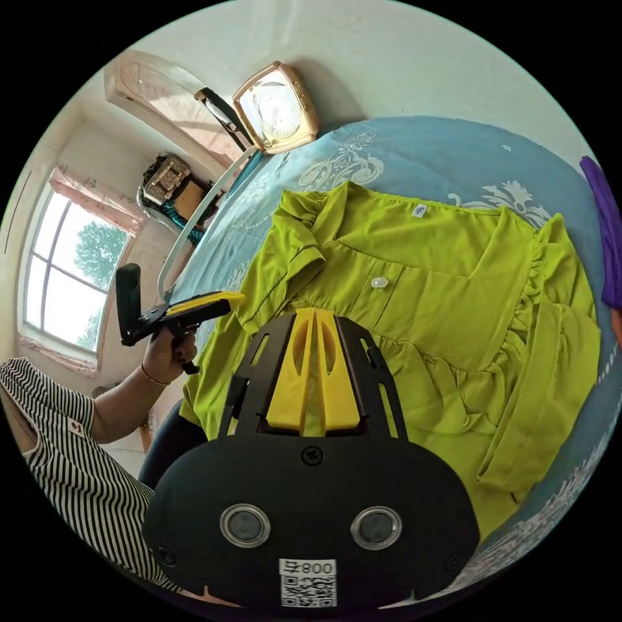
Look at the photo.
<question>camera distance: the spot at <308, 254> less than the spot at <361, 316>? (Y/N)</question>
<answer>N</answer>
<question>The spot at <388, 241> — depth (centimeters)? Leave out the unit.</question>
<answer>27.0</answer>
<question>Work out how far the spot at <199, 392> is from the camera's viewpoint. Measure in centimeters. Leave out the unit.</question>
<answer>39.0</answer>
<question>What's the depth to the spot at <326, 451> (centimeters)? Leave out the unit.</question>
<answer>4.6</answer>
<question>Quick one: depth of the spot at <372, 294> (centimeters)? Leave out the unit.</question>
<answer>26.4</answer>
<question>What is the Euclidean distance between the spot at <199, 392> and the spot at <420, 199> (centimeters)? Leave out the unit.</question>
<answer>66.3</answer>
